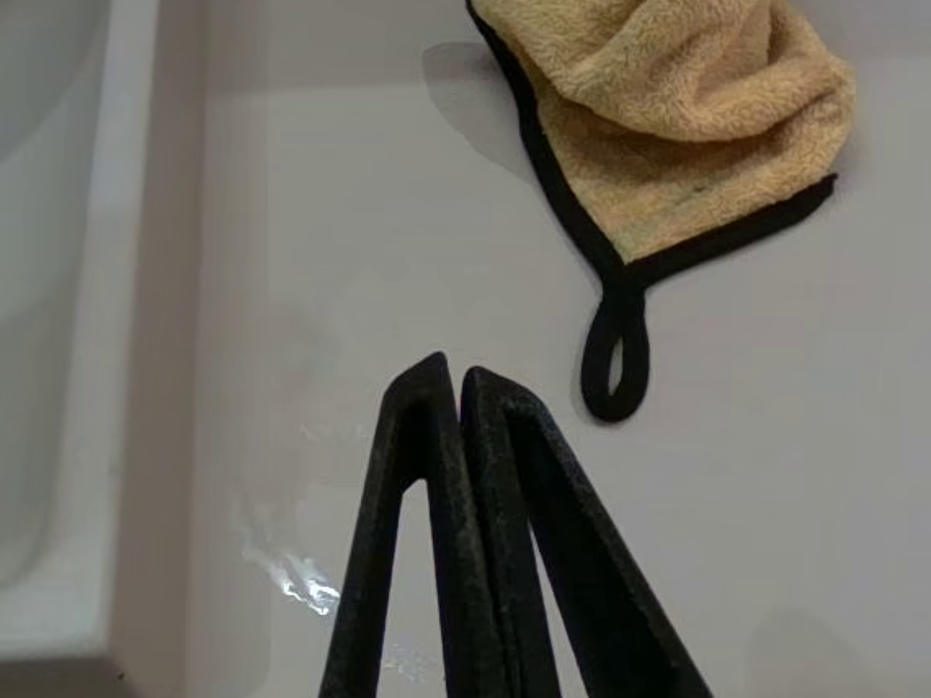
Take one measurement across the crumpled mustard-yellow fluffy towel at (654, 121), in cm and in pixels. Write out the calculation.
True size ≈ 10.4 cm
Edge pixels: (531, 158), (847, 64)
Apparent size = sqrt((847 - 531)^2 + (158 - 64)^2) = 330 px
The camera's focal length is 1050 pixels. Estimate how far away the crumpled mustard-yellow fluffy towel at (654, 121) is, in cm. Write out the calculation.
Distance = focal length * true size / apparent size = 1050 * 10.4 / 330 = 33.1 cm
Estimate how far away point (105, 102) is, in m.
0.293
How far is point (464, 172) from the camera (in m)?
0.355
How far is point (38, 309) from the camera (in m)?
0.333
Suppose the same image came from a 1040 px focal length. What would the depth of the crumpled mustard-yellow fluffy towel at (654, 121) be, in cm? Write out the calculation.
Distance = focal length * true size / apparent size = 1040 * 10.4 / 330 = 32.8 cm
